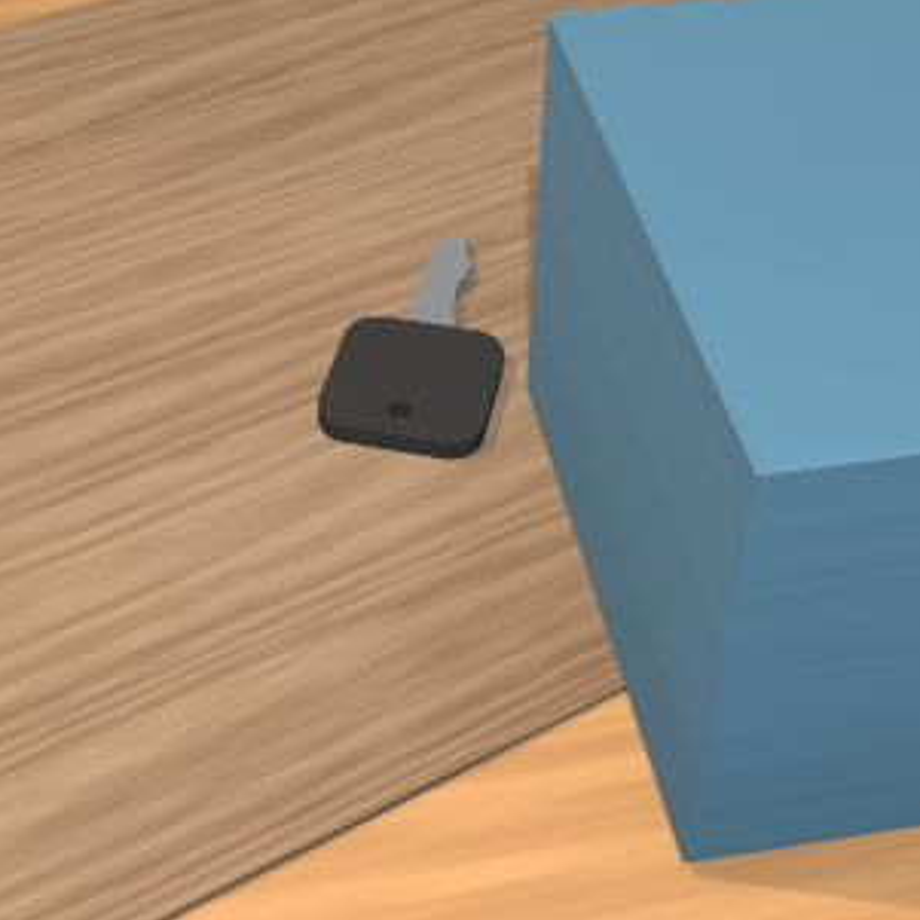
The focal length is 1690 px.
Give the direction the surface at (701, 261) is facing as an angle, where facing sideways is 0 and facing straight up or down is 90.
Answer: 90°
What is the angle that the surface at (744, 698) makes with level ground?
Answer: 90°
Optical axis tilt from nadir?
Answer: 44°
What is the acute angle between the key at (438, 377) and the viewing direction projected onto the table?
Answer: 11°
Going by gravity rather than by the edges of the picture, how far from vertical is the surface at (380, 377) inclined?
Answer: 90°
